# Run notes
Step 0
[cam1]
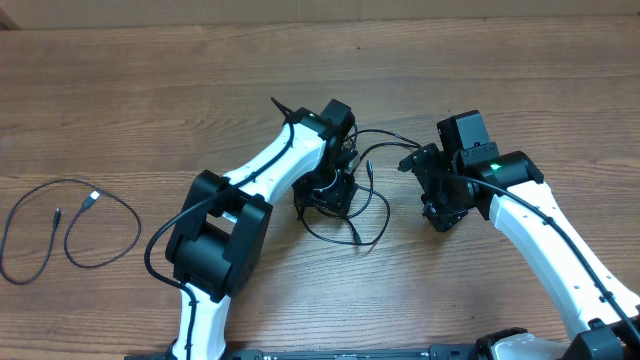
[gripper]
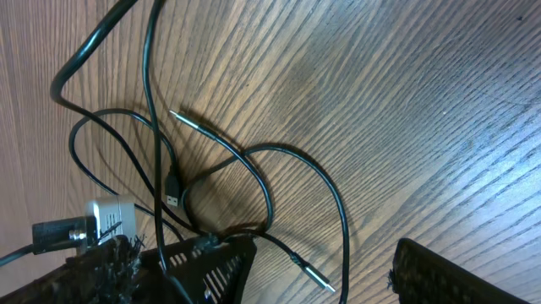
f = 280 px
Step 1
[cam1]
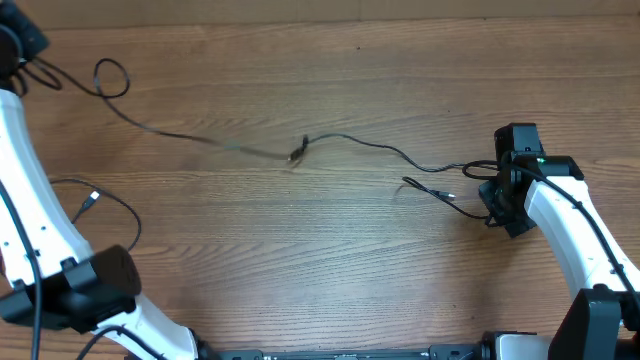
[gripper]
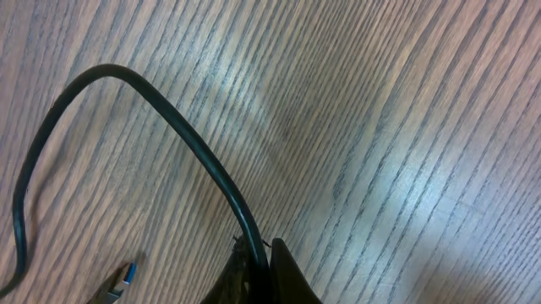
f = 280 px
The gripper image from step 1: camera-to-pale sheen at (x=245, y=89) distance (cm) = 15.3
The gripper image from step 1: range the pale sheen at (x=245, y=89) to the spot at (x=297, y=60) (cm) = 3.3
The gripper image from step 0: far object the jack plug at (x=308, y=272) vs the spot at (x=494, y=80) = jack plug at (x=308, y=272)
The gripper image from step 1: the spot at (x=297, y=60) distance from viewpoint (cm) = 15.1
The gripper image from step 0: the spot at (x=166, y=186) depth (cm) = 28.4
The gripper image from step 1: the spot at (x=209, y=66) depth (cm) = 15.1
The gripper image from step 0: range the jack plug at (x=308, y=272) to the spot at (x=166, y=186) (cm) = 16.9
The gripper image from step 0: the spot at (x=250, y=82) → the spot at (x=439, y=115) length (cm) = 12.2
